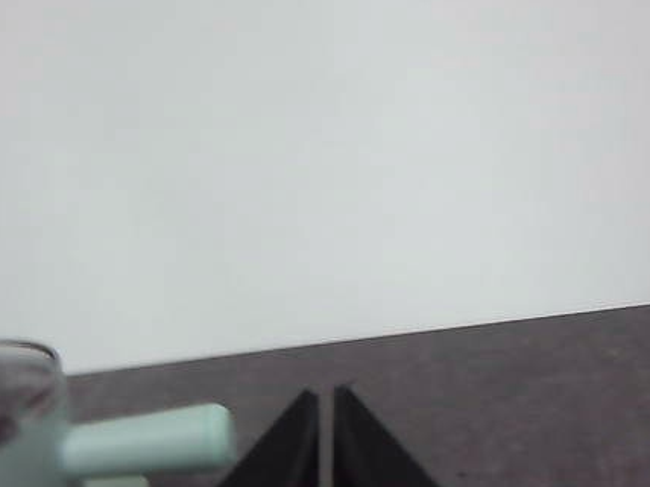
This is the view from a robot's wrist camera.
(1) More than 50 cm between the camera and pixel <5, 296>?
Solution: Yes
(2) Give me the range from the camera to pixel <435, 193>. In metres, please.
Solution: Depth: 0.736 m.
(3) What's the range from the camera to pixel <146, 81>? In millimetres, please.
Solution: It's 718 mm away.
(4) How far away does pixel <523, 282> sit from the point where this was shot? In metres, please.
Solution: 0.756 m or so.
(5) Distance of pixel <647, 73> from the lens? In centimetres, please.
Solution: I'd estimate 70.1 cm.
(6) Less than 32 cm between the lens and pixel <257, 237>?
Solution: No
